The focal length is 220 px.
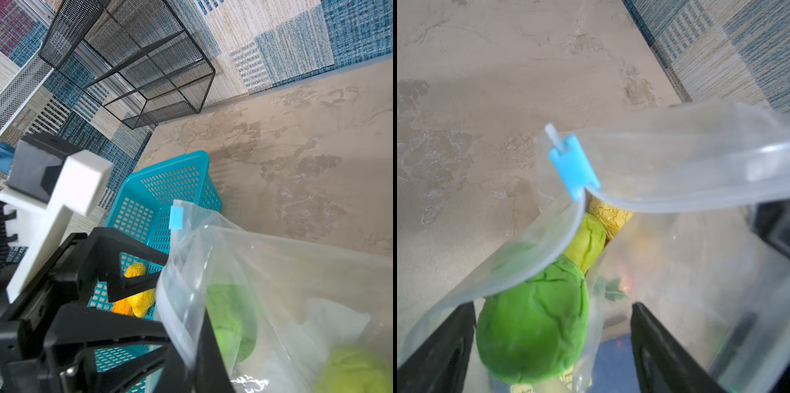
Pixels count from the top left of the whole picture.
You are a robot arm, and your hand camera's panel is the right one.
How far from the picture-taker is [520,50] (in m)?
0.331

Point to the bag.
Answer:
[693, 160]

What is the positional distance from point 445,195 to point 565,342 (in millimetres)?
212

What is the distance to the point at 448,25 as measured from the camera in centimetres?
27.6

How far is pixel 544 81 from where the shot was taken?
342 millimetres

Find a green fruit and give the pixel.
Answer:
[536, 327]

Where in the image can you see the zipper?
[675, 205]

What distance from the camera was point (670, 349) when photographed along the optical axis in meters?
0.079

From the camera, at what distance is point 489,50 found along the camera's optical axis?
0.991 ft

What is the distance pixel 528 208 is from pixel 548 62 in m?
0.236

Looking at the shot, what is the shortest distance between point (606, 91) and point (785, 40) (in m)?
0.307

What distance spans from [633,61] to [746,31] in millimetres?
200

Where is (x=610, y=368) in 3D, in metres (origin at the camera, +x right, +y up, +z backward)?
(0.016, -0.187, -0.271)

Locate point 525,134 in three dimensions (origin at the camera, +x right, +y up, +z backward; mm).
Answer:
(-99, 84, -301)

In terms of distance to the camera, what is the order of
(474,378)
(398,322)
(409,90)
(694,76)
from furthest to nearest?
(694,76), (409,90), (474,378), (398,322)

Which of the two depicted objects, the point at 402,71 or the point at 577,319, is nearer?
the point at 577,319

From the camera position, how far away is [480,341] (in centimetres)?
9.4

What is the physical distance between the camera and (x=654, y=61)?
1.690 ft

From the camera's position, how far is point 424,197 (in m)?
0.216

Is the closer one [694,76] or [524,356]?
[524,356]
